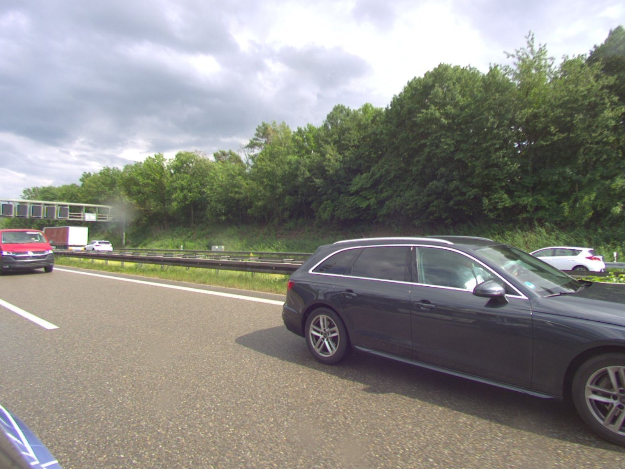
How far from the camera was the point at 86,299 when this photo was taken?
981 cm

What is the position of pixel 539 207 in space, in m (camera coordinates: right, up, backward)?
(19.63, 2.28, -33.39)

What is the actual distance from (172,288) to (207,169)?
2401 inches

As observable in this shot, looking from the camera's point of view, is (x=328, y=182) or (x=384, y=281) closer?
(x=384, y=281)

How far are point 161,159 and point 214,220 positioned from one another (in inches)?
872

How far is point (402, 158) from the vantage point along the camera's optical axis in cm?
4133

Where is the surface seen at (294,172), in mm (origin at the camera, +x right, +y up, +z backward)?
(-2531, 8462, -56237)

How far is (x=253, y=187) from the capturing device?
57135 millimetres

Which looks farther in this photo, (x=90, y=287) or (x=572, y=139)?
(x=572, y=139)

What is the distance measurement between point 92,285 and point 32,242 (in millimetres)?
8877

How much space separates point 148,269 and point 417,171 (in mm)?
28231

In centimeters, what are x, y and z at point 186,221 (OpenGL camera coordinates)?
(-2444, 235, -7864)

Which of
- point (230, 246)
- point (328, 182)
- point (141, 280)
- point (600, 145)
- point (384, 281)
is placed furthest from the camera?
point (230, 246)

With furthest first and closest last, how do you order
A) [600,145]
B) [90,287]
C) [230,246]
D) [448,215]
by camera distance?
1. [230,246]
2. [448,215]
3. [600,145]
4. [90,287]

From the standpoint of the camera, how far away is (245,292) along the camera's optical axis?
10.7 metres

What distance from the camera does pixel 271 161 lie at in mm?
59365

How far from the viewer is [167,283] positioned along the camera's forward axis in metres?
14.0

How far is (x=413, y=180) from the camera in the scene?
4035 centimetres

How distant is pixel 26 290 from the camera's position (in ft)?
39.8

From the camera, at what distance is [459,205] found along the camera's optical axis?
36962mm

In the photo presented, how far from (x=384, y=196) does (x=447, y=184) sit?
22.9 feet

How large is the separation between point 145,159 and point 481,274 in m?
78.8

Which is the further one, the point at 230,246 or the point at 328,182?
the point at 230,246
